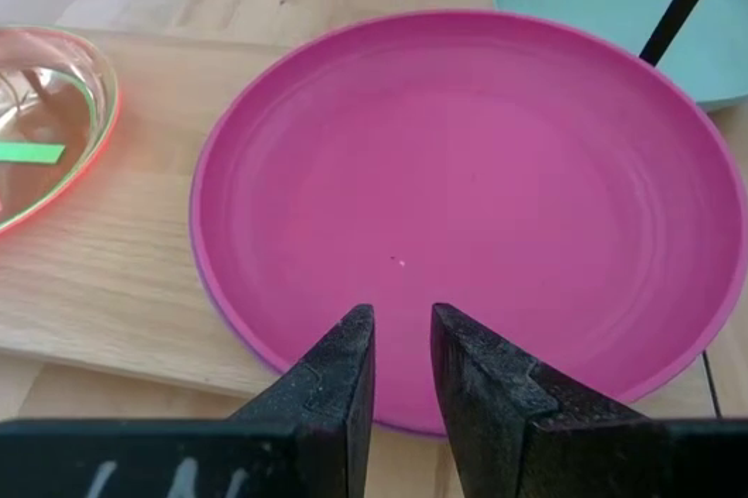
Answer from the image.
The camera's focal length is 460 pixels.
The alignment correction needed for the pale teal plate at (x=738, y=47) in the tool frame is 0.246 metres right and 0.081 metres up.
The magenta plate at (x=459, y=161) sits 0.206 metres from the camera.
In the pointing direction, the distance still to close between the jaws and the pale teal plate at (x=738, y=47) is 0.241 metres.
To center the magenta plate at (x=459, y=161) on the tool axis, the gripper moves 0.034 metres right and 0.023 metres up.
